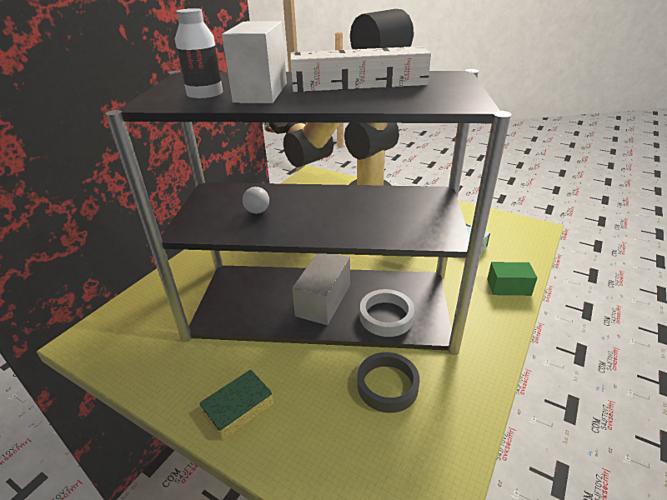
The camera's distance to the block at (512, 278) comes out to 81.3 centimetres.
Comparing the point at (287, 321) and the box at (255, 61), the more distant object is the point at (287, 321).
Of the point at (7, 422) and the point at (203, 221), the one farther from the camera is the point at (7, 422).
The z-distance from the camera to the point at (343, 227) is 66.8 centimetres.
